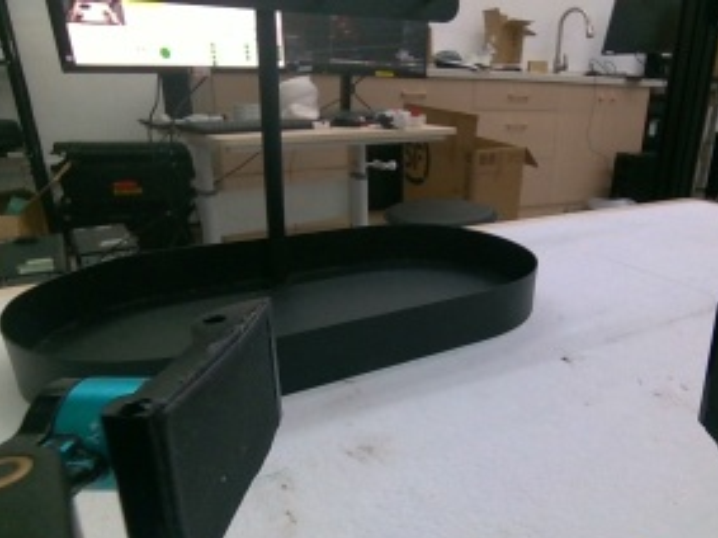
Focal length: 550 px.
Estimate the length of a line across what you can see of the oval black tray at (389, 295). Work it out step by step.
True span ≈ 25.7 cm
Opposite edges: (5, 346), (532, 286)
Span in the image = √((532 − 5)² + (346 − 286)²) = 530 px
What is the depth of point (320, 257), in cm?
40.5
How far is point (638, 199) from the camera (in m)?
3.227
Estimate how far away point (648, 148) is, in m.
3.494
